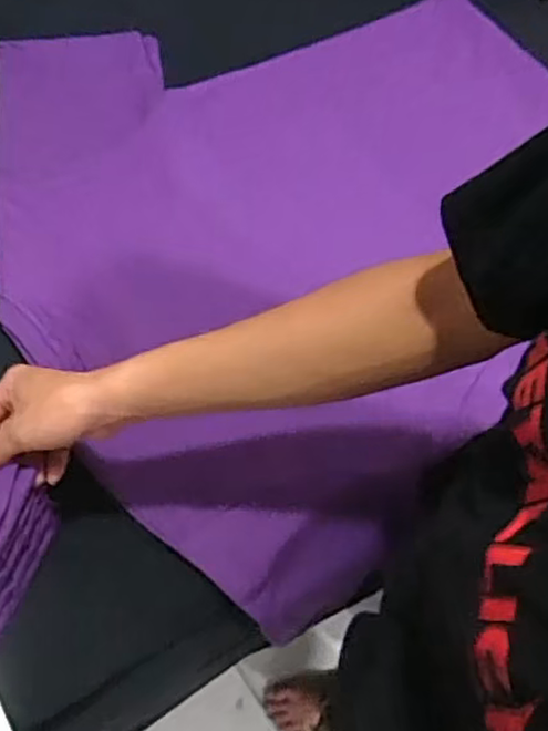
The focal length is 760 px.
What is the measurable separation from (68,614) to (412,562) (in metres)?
0.301

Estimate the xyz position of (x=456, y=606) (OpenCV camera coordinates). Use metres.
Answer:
(0.153, 0.204, 0.667)

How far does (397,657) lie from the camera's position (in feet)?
2.105

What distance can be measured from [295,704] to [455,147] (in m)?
0.968

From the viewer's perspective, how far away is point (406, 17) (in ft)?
3.212

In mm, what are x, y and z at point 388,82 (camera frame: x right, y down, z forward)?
(140, -356, 969)

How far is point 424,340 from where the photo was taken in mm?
522

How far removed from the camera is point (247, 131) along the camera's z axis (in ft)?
3.012

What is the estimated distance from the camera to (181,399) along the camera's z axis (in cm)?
55.2

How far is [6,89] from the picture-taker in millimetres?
867

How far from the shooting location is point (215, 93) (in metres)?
0.903

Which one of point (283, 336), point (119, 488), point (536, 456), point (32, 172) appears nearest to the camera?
point (536, 456)

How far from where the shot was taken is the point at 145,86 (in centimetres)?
88.7

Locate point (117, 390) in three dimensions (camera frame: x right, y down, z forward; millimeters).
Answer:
(-115, 18, 550)

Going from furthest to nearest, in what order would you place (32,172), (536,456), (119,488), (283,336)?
1. (32,172)
2. (119,488)
3. (283,336)
4. (536,456)

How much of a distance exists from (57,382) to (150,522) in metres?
0.177

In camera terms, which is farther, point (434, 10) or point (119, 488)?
point (434, 10)

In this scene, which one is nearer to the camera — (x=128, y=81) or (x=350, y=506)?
(x=350, y=506)

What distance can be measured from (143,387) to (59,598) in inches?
8.66

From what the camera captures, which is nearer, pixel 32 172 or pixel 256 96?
pixel 32 172

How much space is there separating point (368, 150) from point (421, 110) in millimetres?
88

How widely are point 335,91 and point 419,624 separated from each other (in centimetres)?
63.2

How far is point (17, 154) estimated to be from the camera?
828 millimetres
